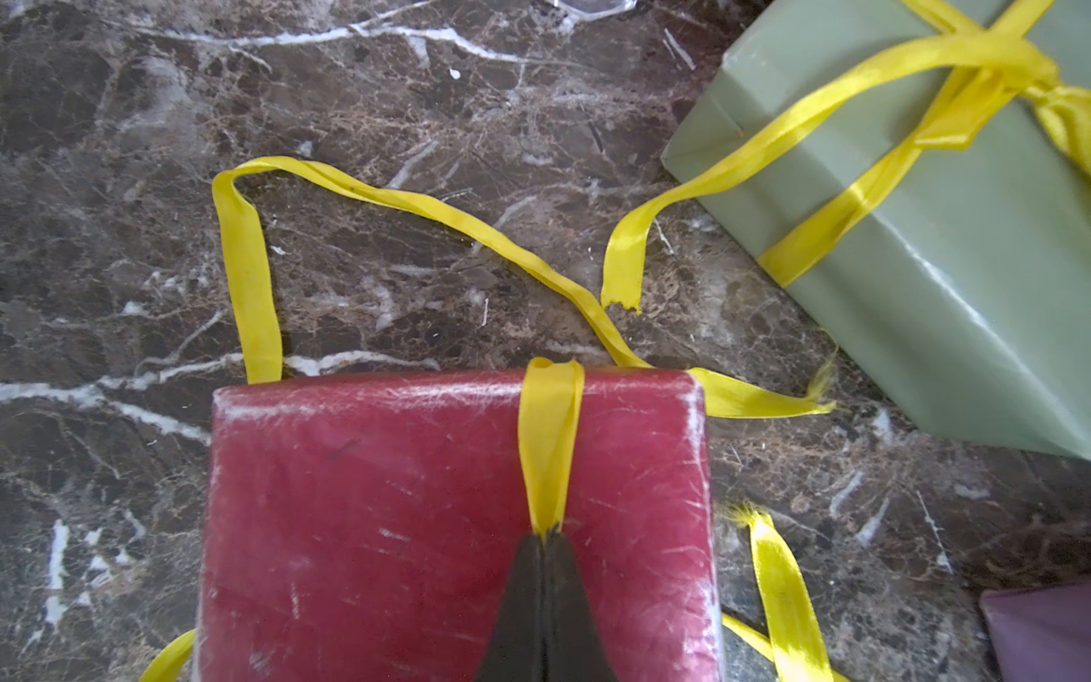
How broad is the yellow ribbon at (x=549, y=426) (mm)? 14 millimeters
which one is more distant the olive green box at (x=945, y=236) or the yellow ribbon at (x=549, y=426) the olive green box
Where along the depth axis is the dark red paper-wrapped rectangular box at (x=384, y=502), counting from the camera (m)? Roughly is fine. 0.10 meters
